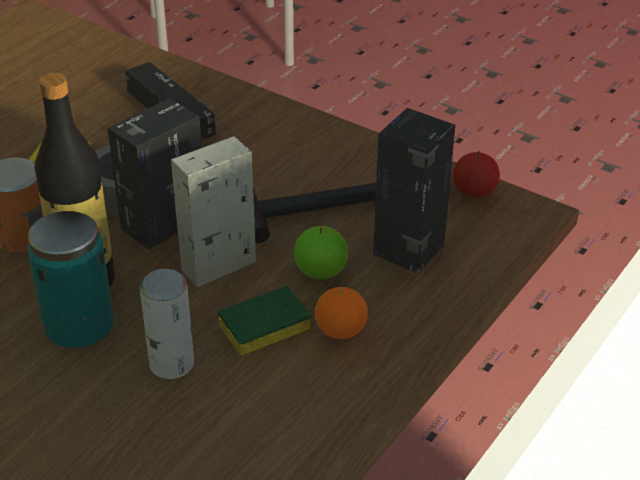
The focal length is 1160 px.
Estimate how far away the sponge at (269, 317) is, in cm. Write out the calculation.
True size ≈ 10.1 cm
Edge pixels: (226, 334), (302, 305)
Apparent size = √((302 - 226)² + (334 - 305)²) = 81 px
Distance = focal length · true size / apparent size = 1160 · 10.1 / 81 = 144.6 cm
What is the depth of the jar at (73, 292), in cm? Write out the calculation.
True size ≈ 16.5 cm
Edge pixels: (58, 212), (84, 345)
Apparent size = √((84 - 58)² + (345 - 212)²) = 136 px
Distance = focal length · true size / apparent size = 1160 · 16.5 / 136 = 140.7 cm
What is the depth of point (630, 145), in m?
3.246
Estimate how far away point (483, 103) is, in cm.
341.0
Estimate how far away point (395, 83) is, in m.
3.493
